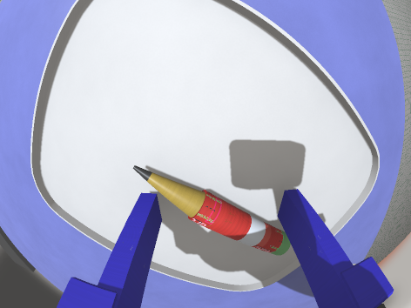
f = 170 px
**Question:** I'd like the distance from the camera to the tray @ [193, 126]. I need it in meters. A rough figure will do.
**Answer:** 0.08 meters

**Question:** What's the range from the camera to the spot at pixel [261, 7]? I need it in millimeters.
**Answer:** 63 millimeters

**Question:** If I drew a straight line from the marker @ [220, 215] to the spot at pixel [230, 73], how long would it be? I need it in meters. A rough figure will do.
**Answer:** 0.07 meters

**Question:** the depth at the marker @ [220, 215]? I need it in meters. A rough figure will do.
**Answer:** 0.08 meters

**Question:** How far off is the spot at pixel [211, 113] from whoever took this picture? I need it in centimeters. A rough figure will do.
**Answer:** 8 centimeters

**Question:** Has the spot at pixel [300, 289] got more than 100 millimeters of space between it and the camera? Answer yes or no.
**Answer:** yes

